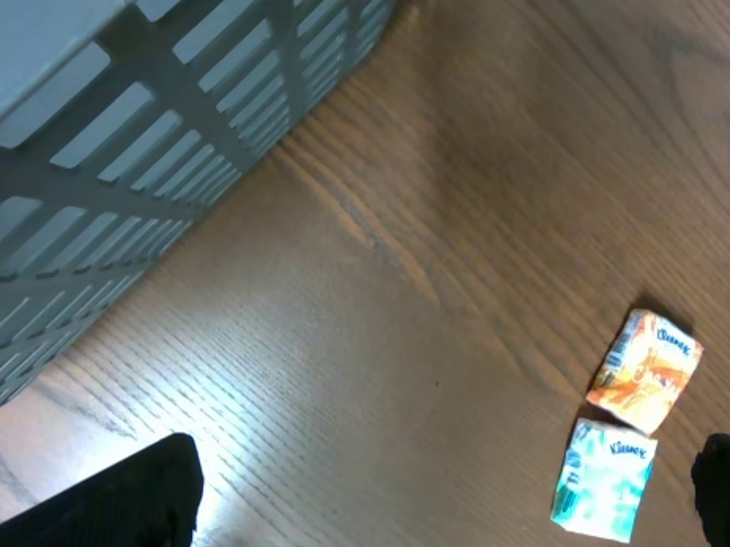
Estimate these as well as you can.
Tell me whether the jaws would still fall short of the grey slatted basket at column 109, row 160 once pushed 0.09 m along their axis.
No.

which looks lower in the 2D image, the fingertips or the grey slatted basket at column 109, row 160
The fingertips.

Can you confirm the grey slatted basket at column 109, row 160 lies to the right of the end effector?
No.

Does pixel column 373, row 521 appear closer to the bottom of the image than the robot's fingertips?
Yes.

